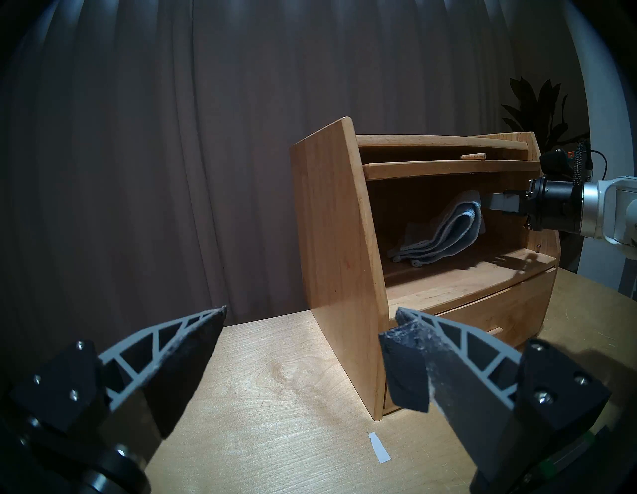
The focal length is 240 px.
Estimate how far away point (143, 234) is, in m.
0.926
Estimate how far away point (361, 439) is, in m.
0.291
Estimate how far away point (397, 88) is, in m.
1.066
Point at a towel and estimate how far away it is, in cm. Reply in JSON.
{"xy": [428, 242], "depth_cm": 39.8}
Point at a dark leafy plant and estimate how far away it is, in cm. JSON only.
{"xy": [536, 112], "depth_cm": 95.3}
